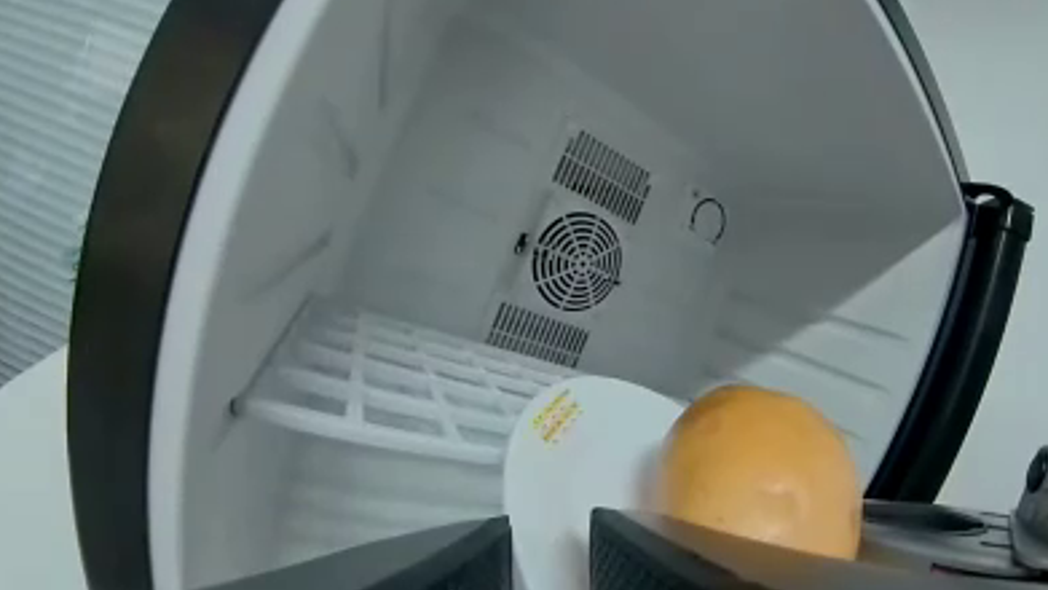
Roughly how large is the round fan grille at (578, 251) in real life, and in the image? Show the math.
True span ≈ 8.0 cm
Opposite edges: (566, 312), (586, 212)
Span in the image = √((586 - 566)² + (312 - 212)²) = 102 px
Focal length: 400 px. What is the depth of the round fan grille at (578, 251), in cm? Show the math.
Distance = focal length · true span / span in the image = 400 · 8.0 / 102 = 31.4 cm
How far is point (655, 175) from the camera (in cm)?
33.7
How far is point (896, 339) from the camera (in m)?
0.249
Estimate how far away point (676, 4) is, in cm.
17.9
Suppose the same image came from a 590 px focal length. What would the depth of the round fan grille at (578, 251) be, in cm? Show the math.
Distance = focal length · true span / span in the image = 590 · 8.0 / 102 = 46.3 cm
